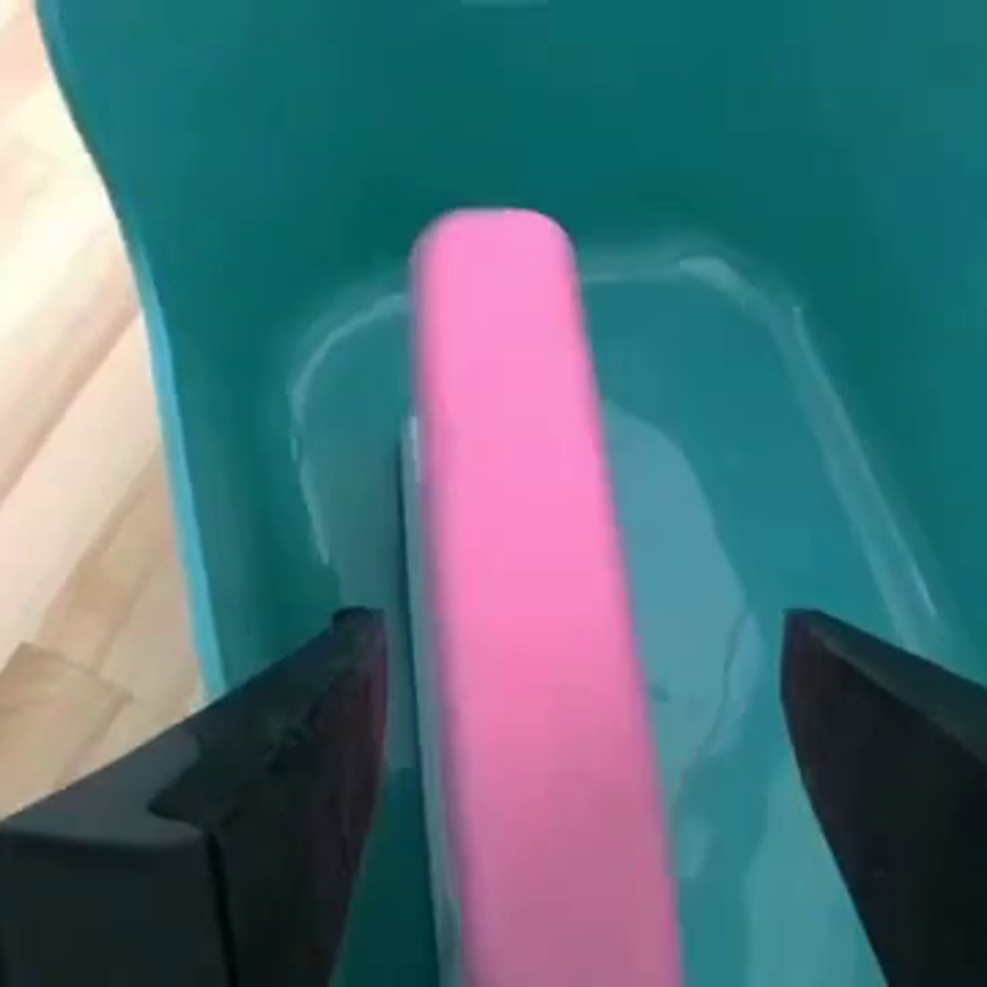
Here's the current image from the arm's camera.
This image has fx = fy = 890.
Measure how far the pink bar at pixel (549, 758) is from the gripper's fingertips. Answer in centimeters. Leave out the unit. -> 3.0
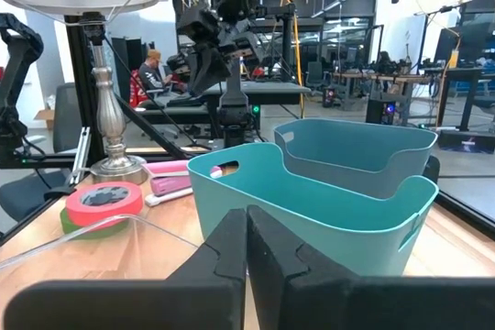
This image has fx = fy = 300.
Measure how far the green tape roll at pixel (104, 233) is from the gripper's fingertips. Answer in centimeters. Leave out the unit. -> 40.5
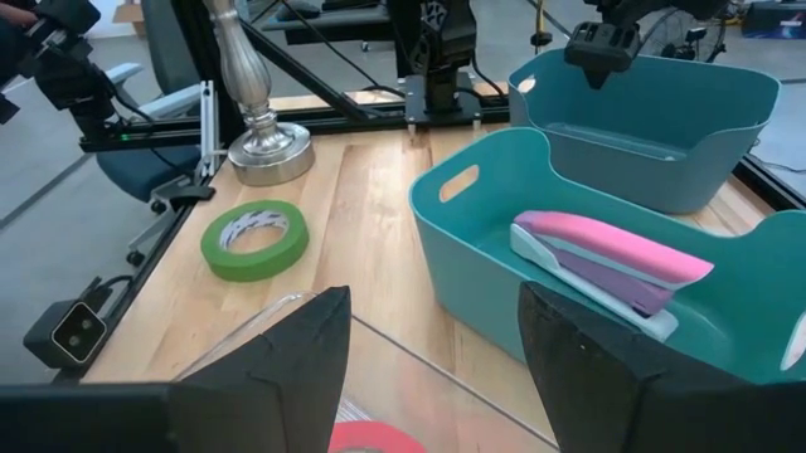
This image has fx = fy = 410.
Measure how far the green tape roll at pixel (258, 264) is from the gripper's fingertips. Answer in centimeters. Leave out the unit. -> 36.6
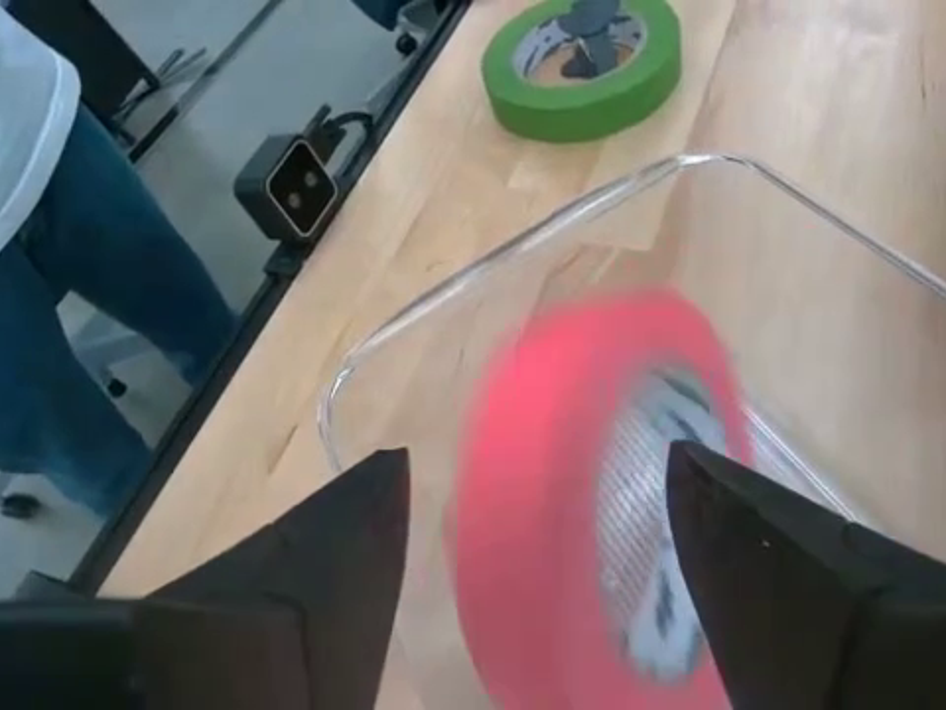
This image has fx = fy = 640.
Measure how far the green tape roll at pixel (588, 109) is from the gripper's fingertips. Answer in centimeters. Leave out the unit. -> 29.8
